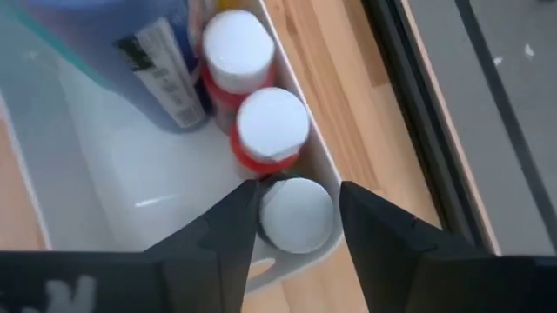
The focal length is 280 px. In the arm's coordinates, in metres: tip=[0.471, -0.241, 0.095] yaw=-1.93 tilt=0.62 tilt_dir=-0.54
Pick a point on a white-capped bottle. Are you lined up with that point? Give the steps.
White-capped bottle: pixel (296, 215)
Spot straight below the gripper: (303, 205)
Error right in the picture ≈ -0.005 m
Error up in the picture ≈ -0.004 m
Picture right, in the arm's axes = (cos(yaw), sin(yaw)) = (cos(-1.93), sin(-1.93)) = (-0.352, -0.936)
Picture up, in the arm's axes = (-sin(yaw), cos(yaw)) = (0.936, -0.352)
Move = error right · picture right + error up · picture up = -0.005 · (-0.352, -0.936) + (-0.004) · (0.936, -0.352) = (-0.002, 0.006) m
Target = tip + move = (0.471, -0.241) + (-0.002, 0.006) = (0.469, -0.235) m
Distance to move = √((-0.002)² + 0.006²) = 0.006 m
Lined up (within 0.02 m)? 0.006 < 0.02, so yes
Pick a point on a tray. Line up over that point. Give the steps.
Tray: pixel (140, 187)
Spot straight below the gripper: (303, 205)
Error right in the picture ≈ -0.092 m
Error up in the picture ≈ 0.019 m
Picture right, in the arm's axes = (cos(yaw), sin(yaw)) = (cos(-1.93), sin(-1.93)) = (-0.352, -0.936)
Picture up, in the arm's axes = (-sin(yaw), cos(yaw)) = (0.936, -0.352)
Move = error right · picture right + error up · picture up = -0.092 · (-0.352, -0.936) + 0.019 · (0.936, -0.352) = (0.050, 0.079) m
Target = tip + move = (0.471, -0.241) + (0.050, 0.079) = (0.521, -0.162) m
Distance to move = √(0.050² + 0.079²) = 0.093 m
Lined up already (within 0.02 m)? 0.093 ≥ 0.02, so no
